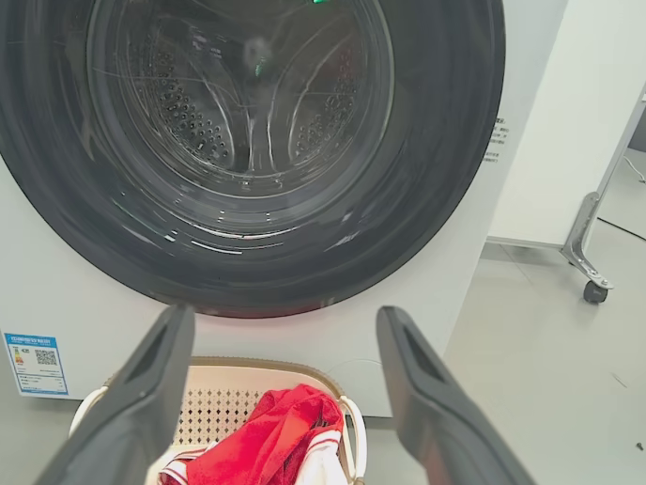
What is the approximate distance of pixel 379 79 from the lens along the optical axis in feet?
1.404

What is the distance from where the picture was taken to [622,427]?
2.477 feet

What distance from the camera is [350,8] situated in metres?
0.405

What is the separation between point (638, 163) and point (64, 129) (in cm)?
281.0

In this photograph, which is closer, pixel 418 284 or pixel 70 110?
pixel 70 110

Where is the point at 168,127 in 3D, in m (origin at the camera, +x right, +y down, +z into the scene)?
(-0.162, -0.120, 0.474)

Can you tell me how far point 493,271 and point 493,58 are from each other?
2.834 feet

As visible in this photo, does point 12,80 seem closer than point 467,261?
Yes

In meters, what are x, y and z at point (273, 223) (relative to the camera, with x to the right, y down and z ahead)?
(-0.054, -0.020, 0.503)

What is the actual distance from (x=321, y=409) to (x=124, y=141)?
35.3 cm

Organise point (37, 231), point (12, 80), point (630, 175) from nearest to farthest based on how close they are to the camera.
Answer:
point (12, 80)
point (37, 231)
point (630, 175)

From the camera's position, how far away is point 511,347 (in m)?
0.902

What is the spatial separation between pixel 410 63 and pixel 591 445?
25.07 inches

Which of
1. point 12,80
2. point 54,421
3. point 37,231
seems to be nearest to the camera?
point 12,80

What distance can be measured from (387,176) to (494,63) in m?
0.132

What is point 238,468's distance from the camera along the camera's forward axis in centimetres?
47.9

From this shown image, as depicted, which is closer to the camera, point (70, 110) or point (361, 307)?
point (70, 110)

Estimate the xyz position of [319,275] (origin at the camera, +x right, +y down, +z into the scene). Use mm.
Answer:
(-3, 36, 484)

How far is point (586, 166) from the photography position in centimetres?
109.3

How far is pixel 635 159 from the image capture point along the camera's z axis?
2.552 meters

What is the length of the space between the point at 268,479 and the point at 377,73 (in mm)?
407

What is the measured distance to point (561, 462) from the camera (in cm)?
66.9

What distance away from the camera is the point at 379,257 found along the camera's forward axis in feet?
1.559
